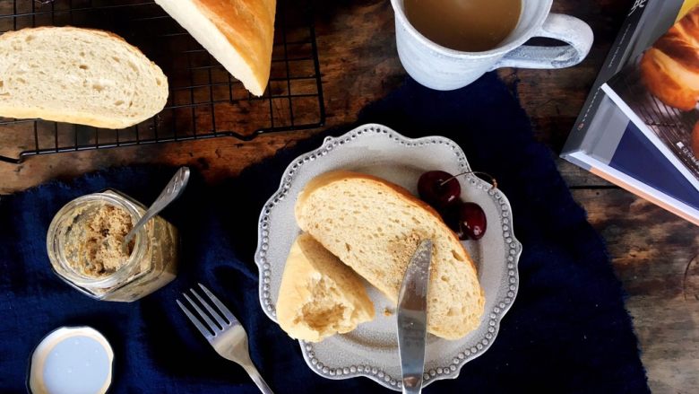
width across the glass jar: 7.1 cm.
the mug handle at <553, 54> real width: 3.2 cm.
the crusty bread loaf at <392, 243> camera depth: 63.6 cm.
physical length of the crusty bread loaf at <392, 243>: 14.8 cm.
